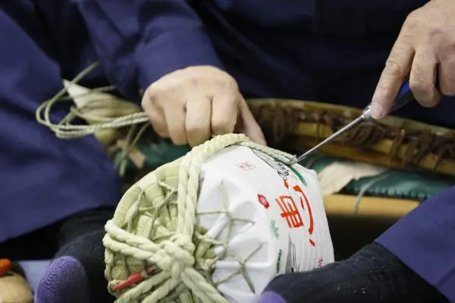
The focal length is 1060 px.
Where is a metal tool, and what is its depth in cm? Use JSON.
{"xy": [362, 118], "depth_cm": 94.1}
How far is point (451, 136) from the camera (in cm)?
104.9
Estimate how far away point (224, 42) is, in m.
1.151
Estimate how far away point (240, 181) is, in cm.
80.0
